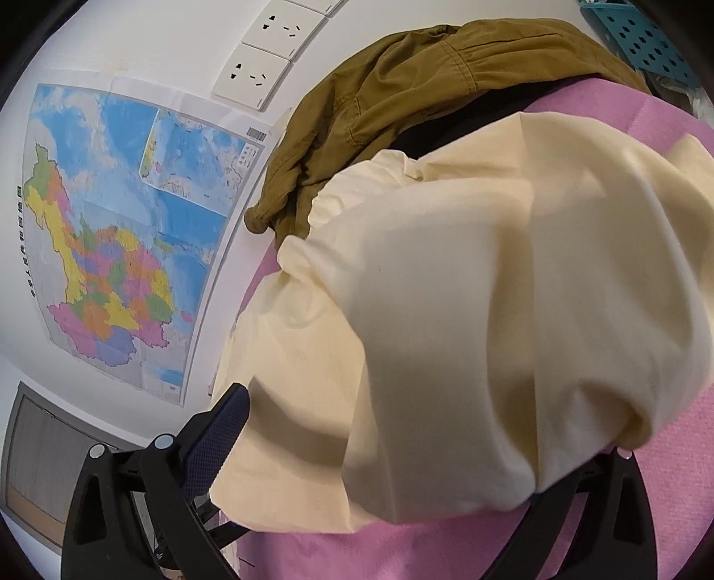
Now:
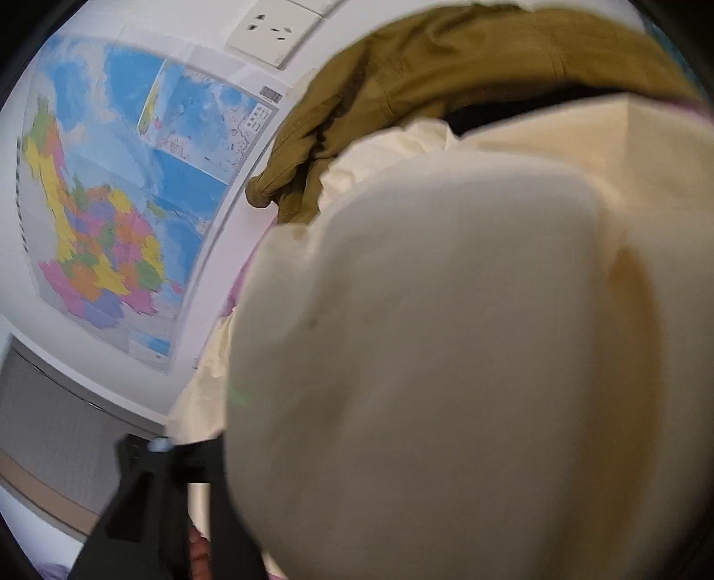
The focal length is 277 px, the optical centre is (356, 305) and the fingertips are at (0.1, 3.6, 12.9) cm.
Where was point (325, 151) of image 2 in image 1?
[310, 179]
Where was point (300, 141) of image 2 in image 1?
[287, 173]
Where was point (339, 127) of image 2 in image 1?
[318, 157]
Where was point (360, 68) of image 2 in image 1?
[329, 105]
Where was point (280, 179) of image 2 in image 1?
[275, 206]
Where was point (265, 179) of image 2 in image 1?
[262, 207]
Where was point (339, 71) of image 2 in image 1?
[312, 110]
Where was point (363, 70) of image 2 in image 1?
[331, 106]
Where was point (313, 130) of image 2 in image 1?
[297, 162]
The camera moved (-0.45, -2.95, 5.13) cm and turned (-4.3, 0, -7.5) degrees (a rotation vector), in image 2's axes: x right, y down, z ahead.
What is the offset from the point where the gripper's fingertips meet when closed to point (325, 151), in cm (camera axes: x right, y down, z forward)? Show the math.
In image 1: (310, 179)
Lens distortion: too large to triangulate
Estimated depth ≈ 21.7 cm
Right of the camera ≈ -2.7 cm
Down from the camera ≈ -13.6 cm
Offset = (right, down, depth) - fingertips = (-2.7, -13.6, 21.7) - (0.1, 3.6, 12.9) = (-2.8, -17.2, 8.8) cm
Would the fingertips close on that exact spot? no
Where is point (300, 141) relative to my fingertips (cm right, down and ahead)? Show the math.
In image 1: (287, 173)
Lens distortion: too large to triangulate
Estimated depth ≈ 22.8 cm
Right of the camera ≈ -5.4 cm
Down from the camera ≈ -15.7 cm
Offset = (right, down, depth) - fingertips = (-5.4, -15.7, 22.8) - (0.1, 3.6, 12.9) = (-5.5, -19.3, 9.9) cm
Would the fingertips close on that exact spot? no
